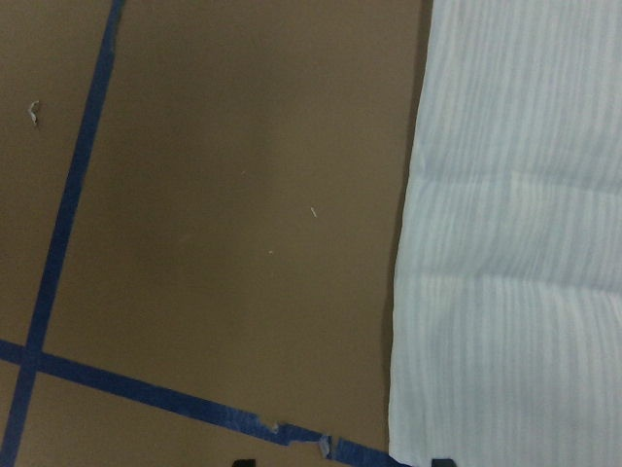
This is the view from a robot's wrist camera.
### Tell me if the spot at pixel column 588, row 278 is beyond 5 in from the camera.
Yes.

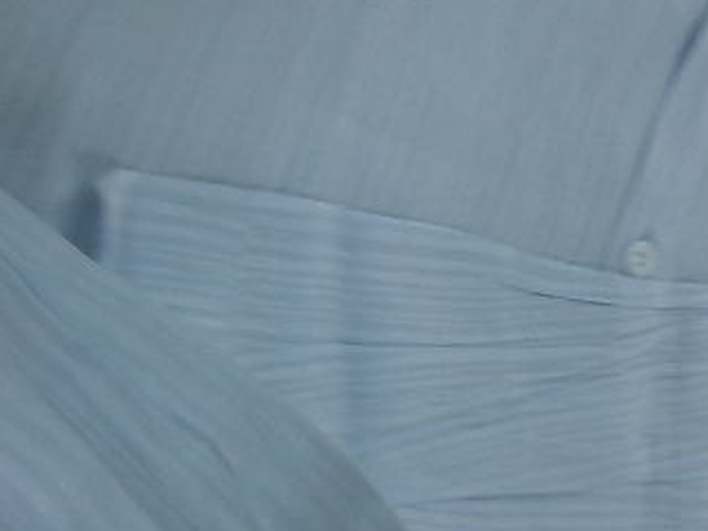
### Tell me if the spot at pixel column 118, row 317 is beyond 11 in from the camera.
No.

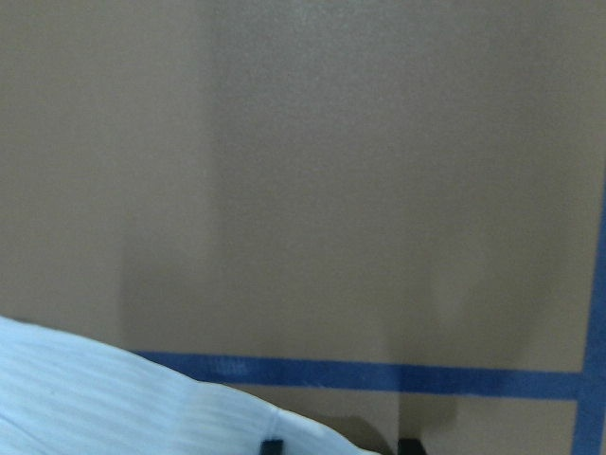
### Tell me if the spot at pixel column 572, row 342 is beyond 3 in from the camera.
Yes.

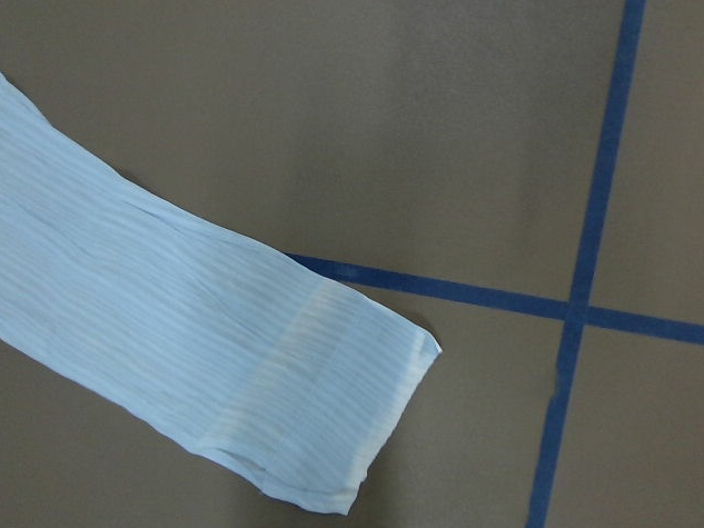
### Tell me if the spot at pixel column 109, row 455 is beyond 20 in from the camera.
No.

